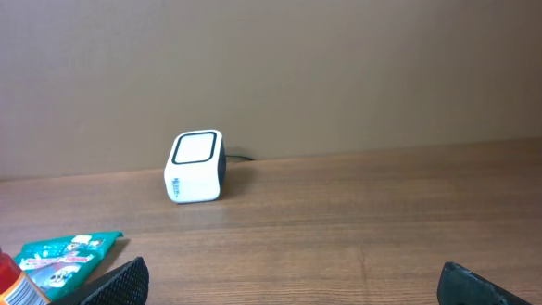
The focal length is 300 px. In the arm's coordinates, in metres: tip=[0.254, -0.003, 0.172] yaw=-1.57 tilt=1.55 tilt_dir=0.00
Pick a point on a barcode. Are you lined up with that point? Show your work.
Barcode: pixel (25, 300)
Where the gripper would land, going straight down: below the image
Offset right in the image ≈ -0.198 m
Offset up in the image ≈ 0.077 m
Image right, in the arm's axes = (cos(yaw), sin(yaw)) = (cos(-1.57), sin(-1.57)) = (0.001, -1.000)
Image up, in the arm's axes = (-sin(yaw), cos(yaw)) = (1.000, 0.001)
Move = offset right * image right + offset up * image up = -0.198 * (0.001, -1.000) + 0.077 * (1.000, 0.001) = (0.077, 0.198) m
Goal = tip + move = (0.254, -0.003) + (0.077, 0.198) = (0.331, 0.195) m
Distance to move = sqrt(0.077^2 + 0.198^2) = 0.212 m
Lined up (within 0.02 m)? 0.212 >= 0.02, so no
